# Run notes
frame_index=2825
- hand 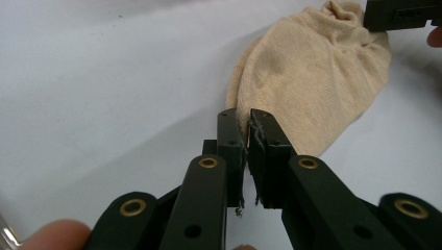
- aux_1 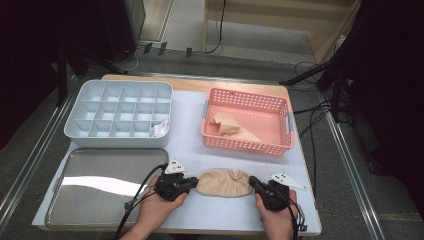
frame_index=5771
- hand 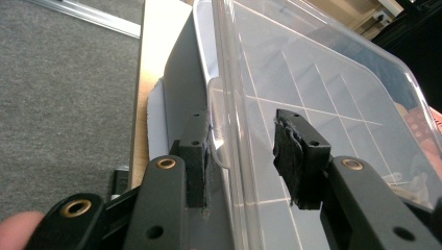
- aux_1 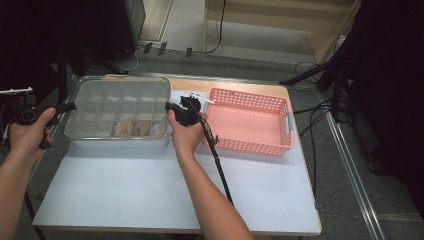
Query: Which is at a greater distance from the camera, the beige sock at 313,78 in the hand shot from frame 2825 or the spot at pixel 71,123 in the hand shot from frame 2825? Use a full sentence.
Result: Between the beige sock at 313,78 in the hand shot from frame 2825 and the spot at pixel 71,123 in the hand shot from frame 2825, the more distant from the lens is the beige sock at 313,78 in the hand shot from frame 2825.
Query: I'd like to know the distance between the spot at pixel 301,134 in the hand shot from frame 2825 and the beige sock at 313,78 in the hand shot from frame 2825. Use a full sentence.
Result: The straight-line distance between the spot at pixel 301,134 in the hand shot from frame 2825 and the beige sock at 313,78 in the hand shot from frame 2825 is 4.5 cm.
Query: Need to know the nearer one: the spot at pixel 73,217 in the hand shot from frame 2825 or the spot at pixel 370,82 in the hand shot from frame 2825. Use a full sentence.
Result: Of the spot at pixel 73,217 in the hand shot from frame 2825 and the spot at pixel 370,82 in the hand shot from frame 2825, the one in front from the camera's view is the spot at pixel 73,217 in the hand shot from frame 2825.
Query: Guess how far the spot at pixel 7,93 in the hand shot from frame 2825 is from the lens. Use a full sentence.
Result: The camera depth at the spot at pixel 7,93 in the hand shot from frame 2825 is 10.0 cm.
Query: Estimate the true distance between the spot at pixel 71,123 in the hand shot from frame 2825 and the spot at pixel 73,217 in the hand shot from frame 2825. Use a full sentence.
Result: The direct distance between the spot at pixel 71,123 in the hand shot from frame 2825 and the spot at pixel 73,217 in the hand shot from frame 2825 works out to 4.1 cm.
